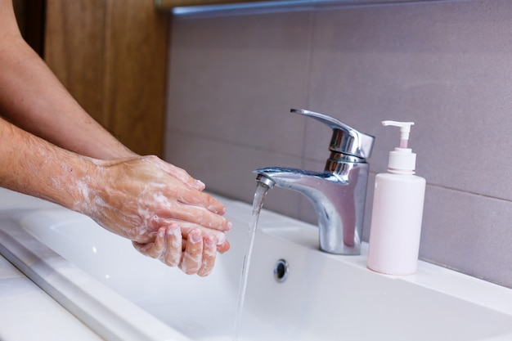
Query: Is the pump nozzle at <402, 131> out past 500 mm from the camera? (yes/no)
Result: yes
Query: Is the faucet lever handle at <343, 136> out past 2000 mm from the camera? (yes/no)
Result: no
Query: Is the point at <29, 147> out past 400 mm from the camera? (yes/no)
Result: yes
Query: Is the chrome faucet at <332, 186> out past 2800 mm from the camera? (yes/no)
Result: no
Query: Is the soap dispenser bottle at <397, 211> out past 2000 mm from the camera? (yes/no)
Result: no
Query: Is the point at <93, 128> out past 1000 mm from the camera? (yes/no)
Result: yes
